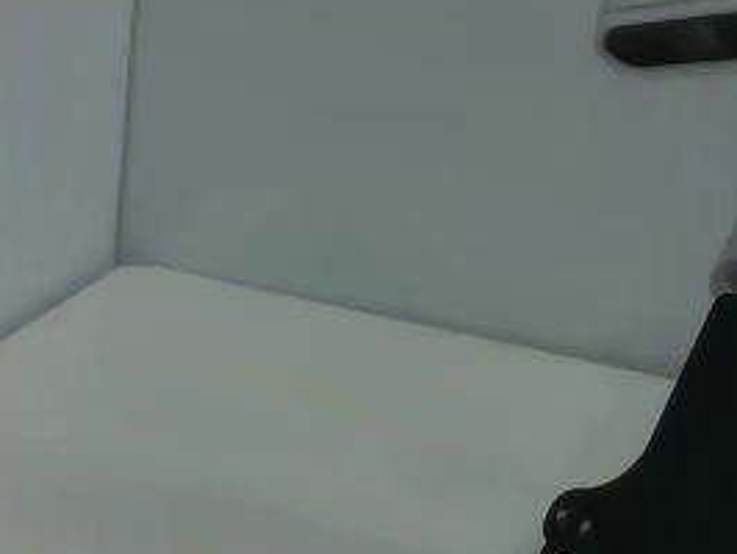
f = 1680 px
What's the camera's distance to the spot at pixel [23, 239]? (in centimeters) Maybe 90.2cm.
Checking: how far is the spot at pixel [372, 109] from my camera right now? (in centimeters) About 96.5cm.
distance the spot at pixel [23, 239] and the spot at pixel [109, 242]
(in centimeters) Just about 12.0cm.
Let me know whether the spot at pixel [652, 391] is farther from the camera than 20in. Yep
